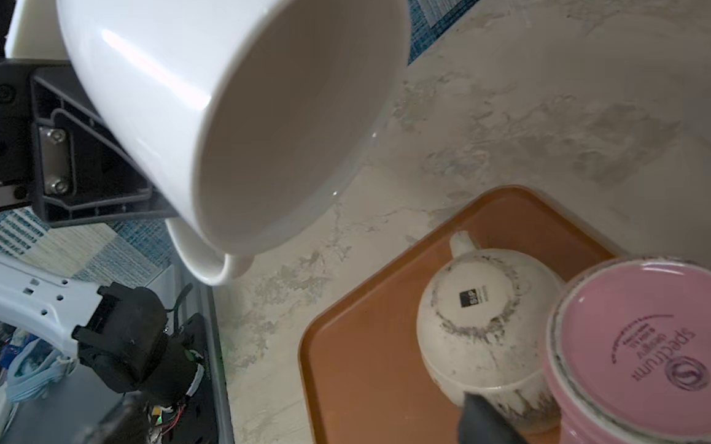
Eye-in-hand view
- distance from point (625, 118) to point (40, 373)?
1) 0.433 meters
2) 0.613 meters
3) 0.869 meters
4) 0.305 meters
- 3)
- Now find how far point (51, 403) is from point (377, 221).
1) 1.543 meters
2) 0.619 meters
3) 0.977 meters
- 2)
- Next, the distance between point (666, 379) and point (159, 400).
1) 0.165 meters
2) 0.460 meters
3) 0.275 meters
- 2)
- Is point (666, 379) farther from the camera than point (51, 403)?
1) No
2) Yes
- 1)
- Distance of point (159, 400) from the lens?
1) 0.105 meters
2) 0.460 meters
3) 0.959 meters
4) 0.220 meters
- 2)
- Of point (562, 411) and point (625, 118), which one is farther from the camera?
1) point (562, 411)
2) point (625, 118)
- 2)
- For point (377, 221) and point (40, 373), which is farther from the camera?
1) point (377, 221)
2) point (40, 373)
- 2)
